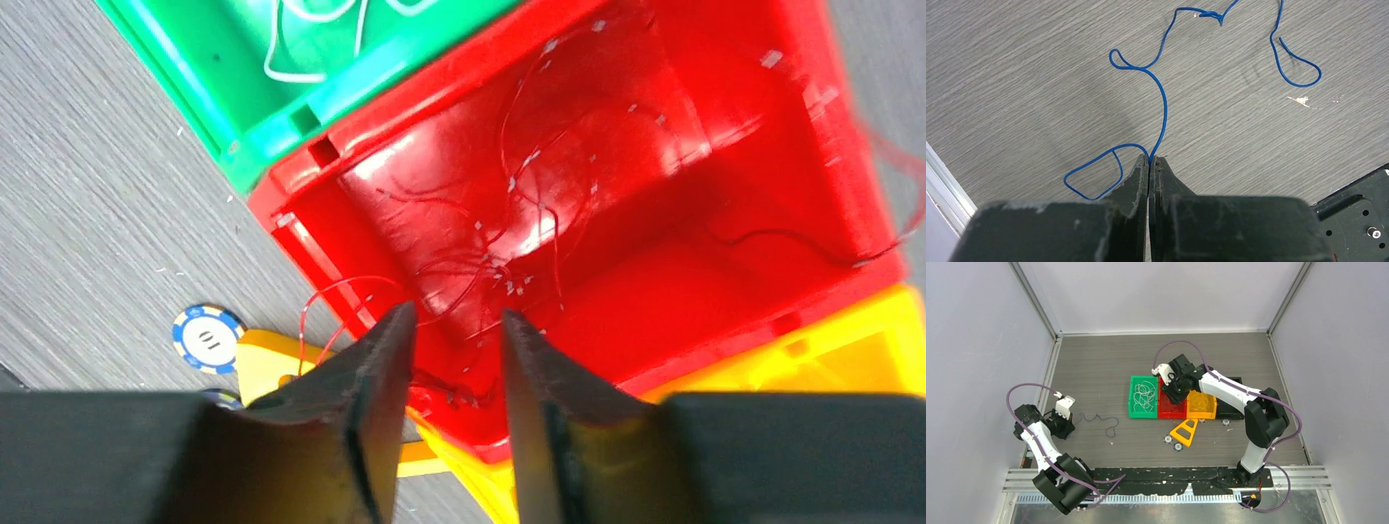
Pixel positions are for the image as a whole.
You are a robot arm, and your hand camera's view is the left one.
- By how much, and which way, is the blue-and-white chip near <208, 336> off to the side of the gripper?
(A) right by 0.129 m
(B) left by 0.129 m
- B
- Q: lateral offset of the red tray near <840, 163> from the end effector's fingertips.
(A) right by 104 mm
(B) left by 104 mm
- A
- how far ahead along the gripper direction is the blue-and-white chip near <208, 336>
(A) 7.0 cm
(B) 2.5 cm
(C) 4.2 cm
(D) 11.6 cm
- C
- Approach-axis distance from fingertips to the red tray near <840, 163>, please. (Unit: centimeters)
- 1.9 cm.
